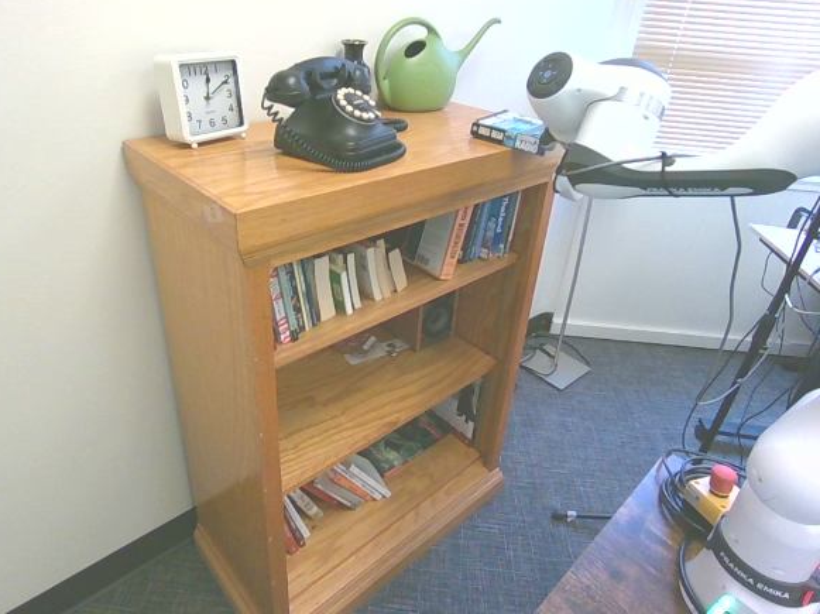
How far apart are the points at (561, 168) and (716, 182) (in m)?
0.273
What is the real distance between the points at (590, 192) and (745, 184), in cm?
17.8
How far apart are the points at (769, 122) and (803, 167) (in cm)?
5.9
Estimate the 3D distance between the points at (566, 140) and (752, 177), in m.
0.284
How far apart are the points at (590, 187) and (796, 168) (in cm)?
21.7
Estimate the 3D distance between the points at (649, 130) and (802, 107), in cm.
16.9
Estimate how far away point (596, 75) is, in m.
0.734
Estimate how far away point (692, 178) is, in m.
0.655
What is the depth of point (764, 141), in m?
0.602
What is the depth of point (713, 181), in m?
0.642
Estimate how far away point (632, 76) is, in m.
0.722
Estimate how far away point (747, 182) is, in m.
0.621
